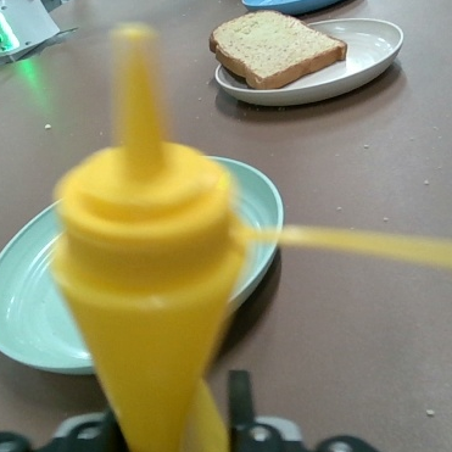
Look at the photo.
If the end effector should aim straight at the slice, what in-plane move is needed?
6.7 cm to the right, then 21.4 cm up
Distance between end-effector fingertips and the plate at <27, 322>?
16.2 cm
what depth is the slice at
52.3 cm
